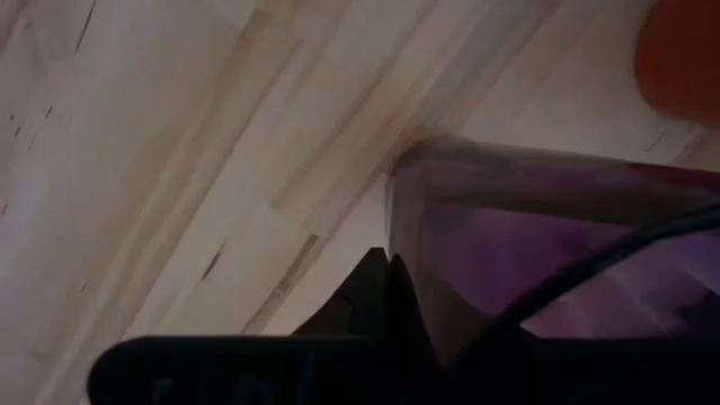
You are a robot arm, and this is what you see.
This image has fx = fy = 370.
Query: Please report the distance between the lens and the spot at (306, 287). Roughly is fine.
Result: Approximately 211 millimetres.
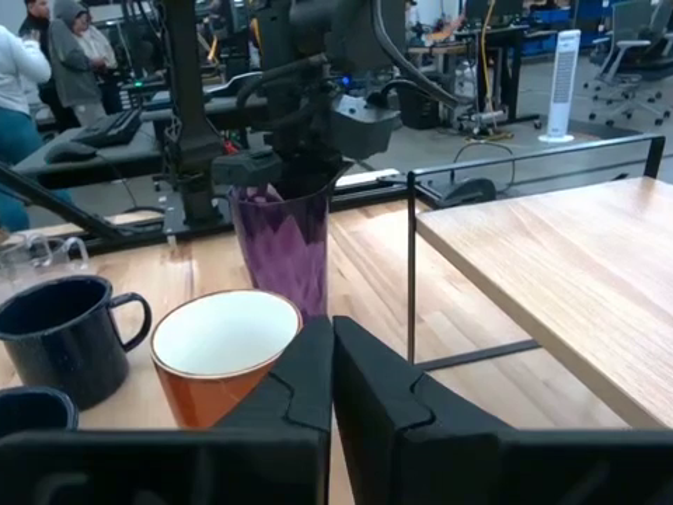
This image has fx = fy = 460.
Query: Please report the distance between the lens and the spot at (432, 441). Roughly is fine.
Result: Approximately 53 millimetres.
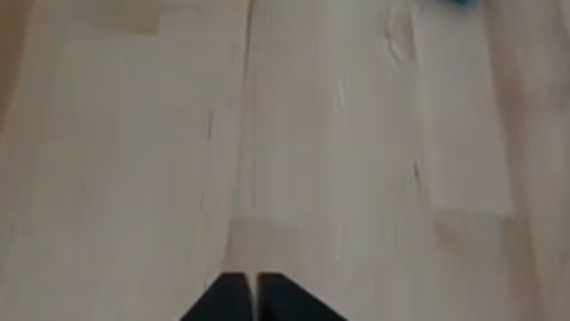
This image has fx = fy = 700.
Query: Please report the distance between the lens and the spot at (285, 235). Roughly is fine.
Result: Approximately 309 millimetres.
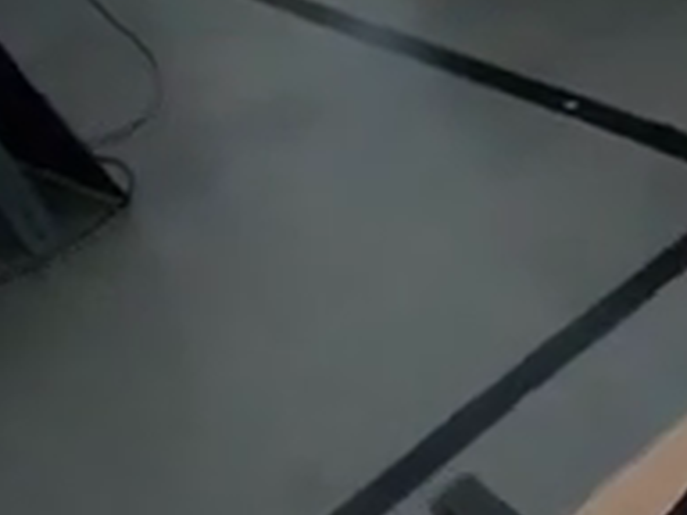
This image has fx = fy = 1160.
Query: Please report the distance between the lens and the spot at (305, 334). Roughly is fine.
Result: Approximately 2054 millimetres.
